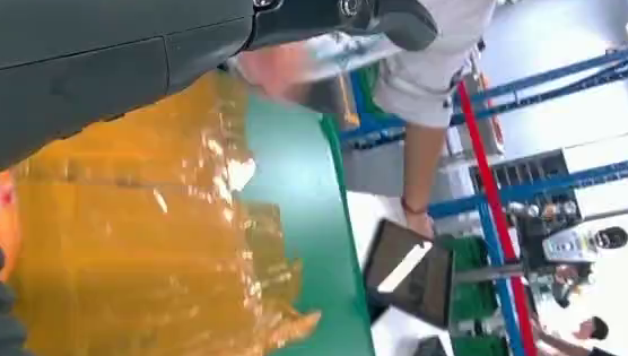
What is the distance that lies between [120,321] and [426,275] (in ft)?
1.996

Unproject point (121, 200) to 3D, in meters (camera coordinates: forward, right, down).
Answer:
(0.383, -0.152, 0.018)

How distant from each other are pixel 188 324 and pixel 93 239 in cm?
11.8

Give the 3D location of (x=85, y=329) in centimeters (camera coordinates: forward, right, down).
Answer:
(33.7, -15.7, 10.4)

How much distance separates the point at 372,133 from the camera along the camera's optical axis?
2.561 m

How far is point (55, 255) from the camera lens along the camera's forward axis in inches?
12.89

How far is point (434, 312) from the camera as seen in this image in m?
0.797

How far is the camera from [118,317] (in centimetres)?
36.1

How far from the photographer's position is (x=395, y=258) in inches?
34.46

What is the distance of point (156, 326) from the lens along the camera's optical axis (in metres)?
0.392

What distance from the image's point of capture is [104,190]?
37.2 cm

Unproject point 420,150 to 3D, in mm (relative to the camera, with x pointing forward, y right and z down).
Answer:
(1063, 234, -60)

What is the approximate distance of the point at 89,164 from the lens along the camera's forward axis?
0.364m

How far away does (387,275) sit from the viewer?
839 millimetres

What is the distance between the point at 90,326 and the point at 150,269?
0.068 meters

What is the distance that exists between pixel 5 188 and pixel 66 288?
78mm
